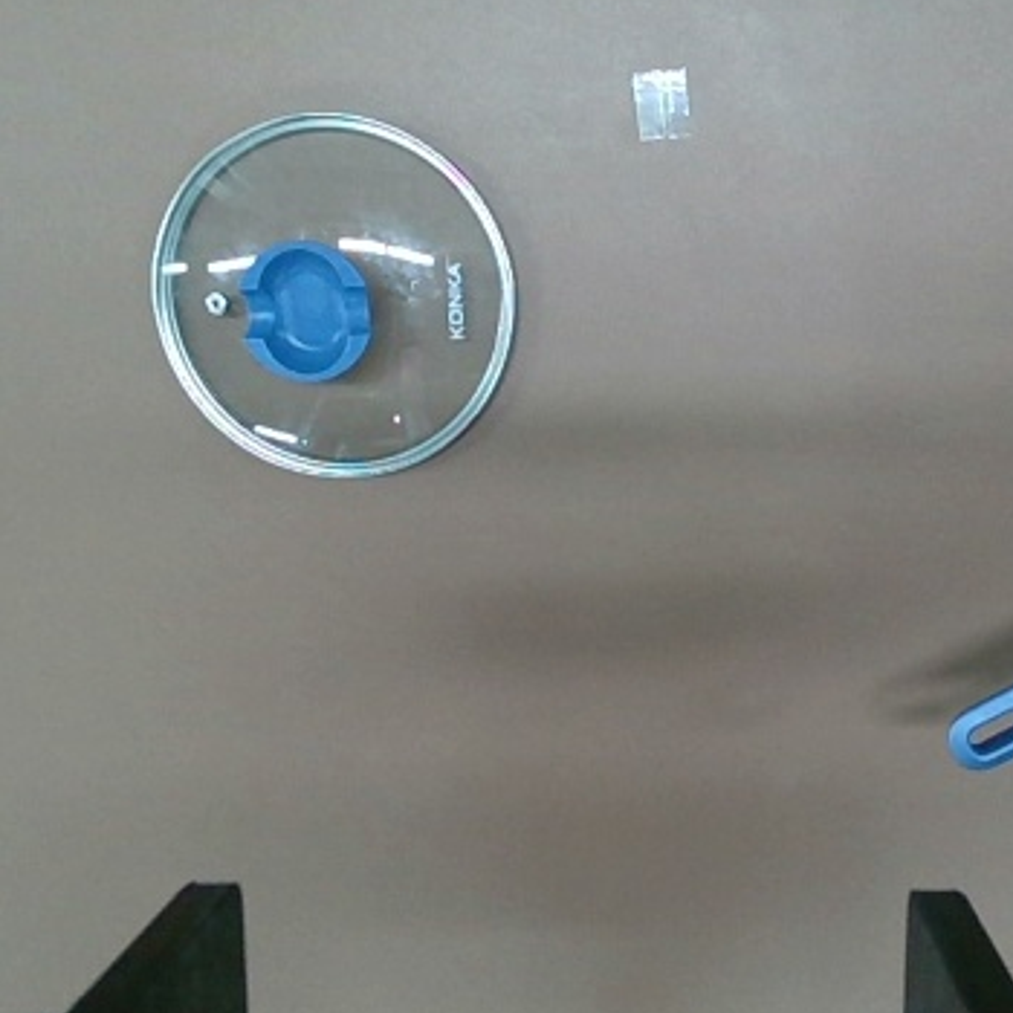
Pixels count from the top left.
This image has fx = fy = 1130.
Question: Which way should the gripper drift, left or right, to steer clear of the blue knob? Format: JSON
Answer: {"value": "right"}

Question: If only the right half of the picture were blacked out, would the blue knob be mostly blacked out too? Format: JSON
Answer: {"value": "no"}

